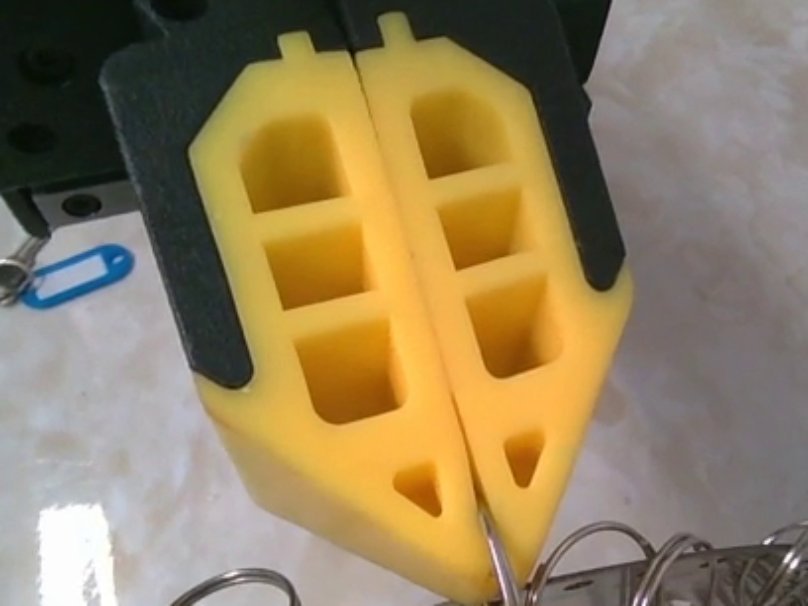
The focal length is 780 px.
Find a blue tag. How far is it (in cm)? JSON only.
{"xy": [117, 262], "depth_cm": 35.2}
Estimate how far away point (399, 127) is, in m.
0.088
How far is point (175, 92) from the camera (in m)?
0.082
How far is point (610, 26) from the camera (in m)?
0.456
